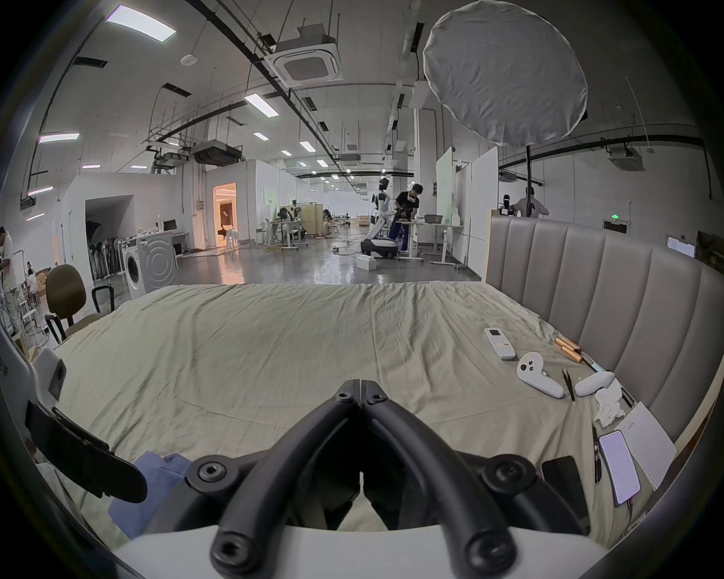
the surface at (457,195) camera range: 360 cm
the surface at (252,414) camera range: 30 cm
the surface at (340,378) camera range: 41 cm
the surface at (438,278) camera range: 285 cm
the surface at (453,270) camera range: 328 cm
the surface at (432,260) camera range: 401 cm
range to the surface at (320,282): 281 cm
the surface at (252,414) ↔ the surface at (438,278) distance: 286 cm
